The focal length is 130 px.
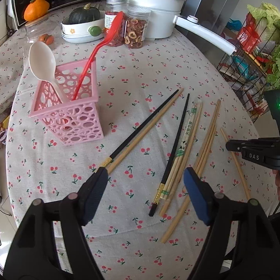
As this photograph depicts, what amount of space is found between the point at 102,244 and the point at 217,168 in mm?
226

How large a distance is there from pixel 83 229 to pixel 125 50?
396 mm

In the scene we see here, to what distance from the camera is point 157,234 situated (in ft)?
0.510

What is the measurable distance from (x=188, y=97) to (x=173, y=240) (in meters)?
0.269

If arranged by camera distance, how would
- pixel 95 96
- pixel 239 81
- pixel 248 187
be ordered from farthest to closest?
pixel 239 81
pixel 248 187
pixel 95 96

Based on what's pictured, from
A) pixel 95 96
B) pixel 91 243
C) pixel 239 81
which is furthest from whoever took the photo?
pixel 239 81

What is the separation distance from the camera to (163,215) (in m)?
0.167

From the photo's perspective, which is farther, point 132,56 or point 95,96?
point 132,56

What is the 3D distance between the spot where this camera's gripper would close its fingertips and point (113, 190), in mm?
73

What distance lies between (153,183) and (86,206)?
0.130 metres

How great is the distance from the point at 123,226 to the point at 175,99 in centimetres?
24.0

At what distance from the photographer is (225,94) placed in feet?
0.939

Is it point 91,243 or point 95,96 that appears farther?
point 91,243

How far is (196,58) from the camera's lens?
1.091ft

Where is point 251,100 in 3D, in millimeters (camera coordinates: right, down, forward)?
(424, -147, 353)

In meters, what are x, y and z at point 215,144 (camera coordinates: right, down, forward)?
(0.145, 0.010, 0.224)

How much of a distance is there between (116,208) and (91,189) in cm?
10.5

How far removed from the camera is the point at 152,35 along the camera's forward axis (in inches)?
11.98

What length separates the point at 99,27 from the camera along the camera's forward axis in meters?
0.228

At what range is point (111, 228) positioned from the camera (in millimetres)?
152

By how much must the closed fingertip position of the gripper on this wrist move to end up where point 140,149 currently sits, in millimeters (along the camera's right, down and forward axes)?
(-4, -16, 71)

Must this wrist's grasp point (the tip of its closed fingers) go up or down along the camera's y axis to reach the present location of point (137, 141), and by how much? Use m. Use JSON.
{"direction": "up", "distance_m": 0.028}

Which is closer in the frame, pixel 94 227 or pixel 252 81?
pixel 94 227

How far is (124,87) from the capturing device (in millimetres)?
245

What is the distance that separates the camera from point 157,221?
6.46 inches

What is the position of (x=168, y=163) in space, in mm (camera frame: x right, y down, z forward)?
(43, 37, 197)

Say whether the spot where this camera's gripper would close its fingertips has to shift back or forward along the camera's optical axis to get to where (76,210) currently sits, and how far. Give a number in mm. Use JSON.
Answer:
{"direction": "back", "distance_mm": 67}
